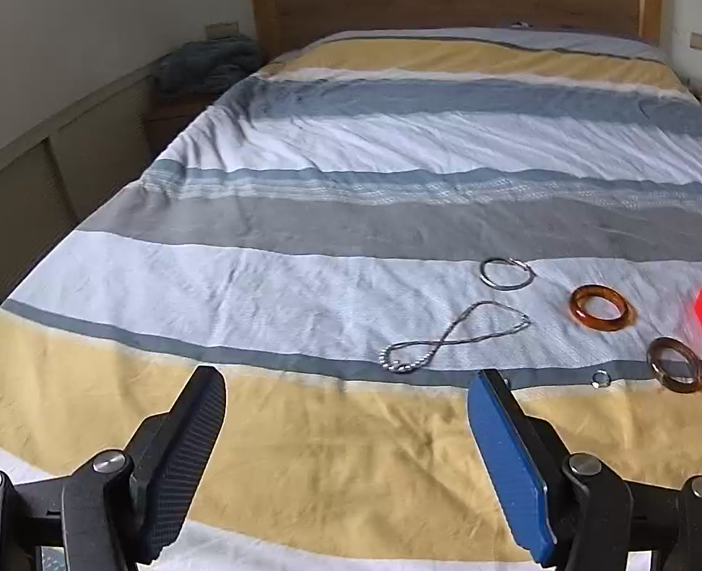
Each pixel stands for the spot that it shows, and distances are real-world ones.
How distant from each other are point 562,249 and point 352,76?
1.013 m

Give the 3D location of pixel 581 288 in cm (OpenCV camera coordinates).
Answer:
(28.1, 0.6, 49.3)

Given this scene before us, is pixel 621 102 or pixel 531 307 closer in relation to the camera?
pixel 531 307

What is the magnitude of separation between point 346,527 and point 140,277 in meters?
0.421

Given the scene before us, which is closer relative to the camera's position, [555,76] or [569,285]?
[569,285]

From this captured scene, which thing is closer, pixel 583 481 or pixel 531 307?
pixel 583 481

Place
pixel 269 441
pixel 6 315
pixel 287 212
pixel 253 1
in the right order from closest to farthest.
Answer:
1. pixel 269 441
2. pixel 6 315
3. pixel 287 212
4. pixel 253 1

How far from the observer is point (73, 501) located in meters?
0.064

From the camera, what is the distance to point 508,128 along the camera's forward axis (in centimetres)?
91.5

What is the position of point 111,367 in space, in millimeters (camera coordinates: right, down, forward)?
(-261, 93, 433)

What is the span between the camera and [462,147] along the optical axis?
2.744 ft

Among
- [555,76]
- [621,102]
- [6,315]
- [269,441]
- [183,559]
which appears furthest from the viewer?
[555,76]

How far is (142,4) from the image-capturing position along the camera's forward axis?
1.483 m

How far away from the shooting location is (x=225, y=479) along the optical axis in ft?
1.135

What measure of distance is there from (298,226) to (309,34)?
1.465m

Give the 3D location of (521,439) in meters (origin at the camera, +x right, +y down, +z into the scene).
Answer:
(0.038, 0.035, 0.090)

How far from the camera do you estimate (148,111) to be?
170.2 cm

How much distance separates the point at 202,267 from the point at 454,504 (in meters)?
0.427

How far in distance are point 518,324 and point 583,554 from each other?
1.426 ft

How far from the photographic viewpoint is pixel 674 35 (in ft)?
4.771

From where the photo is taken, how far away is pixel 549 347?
436 millimetres

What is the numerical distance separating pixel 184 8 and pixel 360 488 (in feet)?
7.029

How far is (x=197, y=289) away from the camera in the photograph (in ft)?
1.776
